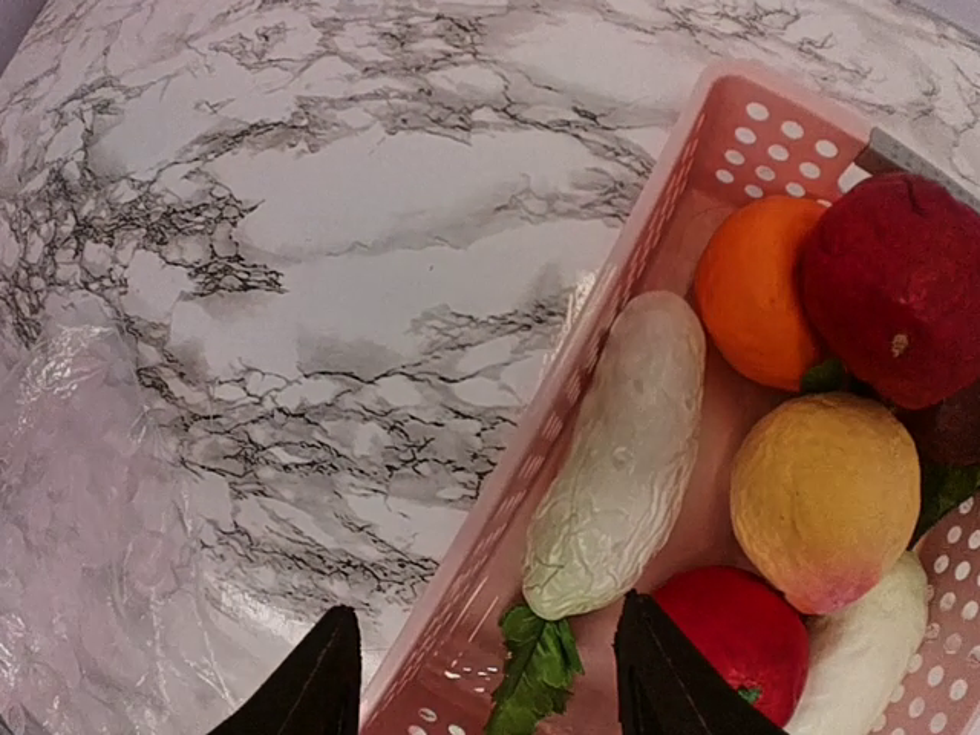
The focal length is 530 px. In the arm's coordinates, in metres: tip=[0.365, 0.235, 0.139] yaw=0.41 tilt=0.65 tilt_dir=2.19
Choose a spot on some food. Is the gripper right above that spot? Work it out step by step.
Food: at (746, 291)
Where the gripper would land: (522, 549)
Offset right in the image ≈ 0.081 m
Offset up in the image ≈ 0.085 m
Image right, in the arm's axes = (cos(yaw), sin(yaw)) = (cos(0.41), sin(0.41)) = (0.917, 0.399)
Image up, in the arm's axes = (-sin(yaw), cos(yaw)) = (-0.399, 0.917)
Move = offset right * image right + offset up * image up = 0.081 * (0.917, 0.399) + 0.085 * (-0.399, 0.917) = (0.040, 0.110) m
Goal = tip + move = (0.365, 0.235) + (0.040, 0.110) = (0.405, 0.345) m
Length of the move = sqrt(0.040^2 + 0.110^2) = 0.117 m
Lined up (within 0.02 m)? 0.117 >= 0.02, so no
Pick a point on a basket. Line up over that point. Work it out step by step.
Basket: at (754, 137)
Where the gripper would land: (522, 549)
Offset right in the image ≈ 0.099 m
Offset up in the image ≈ 0.150 m
Image right, in the arm's axes = (cos(yaw), sin(yaw)) = (cos(0.41), sin(0.41)) = (0.917, 0.399)
Image up, in the arm's axes = (-sin(yaw), cos(yaw)) = (-0.399, 0.917)
Move = offset right * image right + offset up * image up = 0.099 * (0.917, 0.399) + 0.150 * (-0.399, 0.917) = (0.031, 0.177) m
Goal = tip + move = (0.365, 0.235) + (0.031, 0.177) = (0.396, 0.412) m
Length of the move = sqrt(0.031^2 + 0.177^2) = 0.180 m
Lined up before moving (within 0.02 m)? 0.180 >= 0.02, so no
